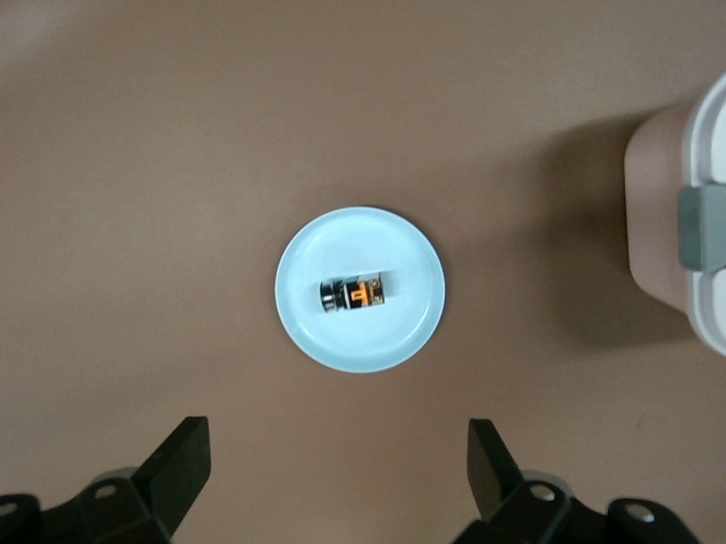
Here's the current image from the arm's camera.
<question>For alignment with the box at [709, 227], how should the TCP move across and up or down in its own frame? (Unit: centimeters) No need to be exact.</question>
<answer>It's 26 cm to the right and 8 cm up.</answer>
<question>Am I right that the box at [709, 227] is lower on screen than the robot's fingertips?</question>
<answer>No.</answer>
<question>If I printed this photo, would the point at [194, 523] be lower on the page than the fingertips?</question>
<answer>Yes.</answer>
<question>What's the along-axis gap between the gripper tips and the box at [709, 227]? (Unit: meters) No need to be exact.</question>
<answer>The box at [709, 227]: 0.17 m.</answer>
